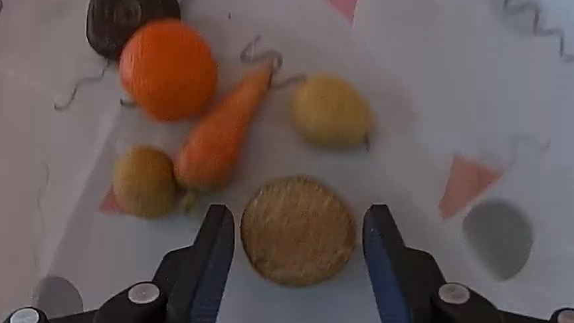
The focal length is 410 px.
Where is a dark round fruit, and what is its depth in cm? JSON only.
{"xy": [127, 1], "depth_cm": 15.9}
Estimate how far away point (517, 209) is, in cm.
13.3
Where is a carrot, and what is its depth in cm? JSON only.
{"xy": [204, 163], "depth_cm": 13.8}
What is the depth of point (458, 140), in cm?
14.6
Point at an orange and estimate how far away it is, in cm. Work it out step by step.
Location: (167, 70)
Edge pixels: (133, 35), (206, 105)
Size in the image = sqrt((206 - 133)**2 + (105 - 35)**2) = 101 px
Real size ~ 3.7 cm
Distance = focal length * real size / size in the image = 410 * 3.7 / 101 = 15.0 cm
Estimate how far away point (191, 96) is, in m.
0.143
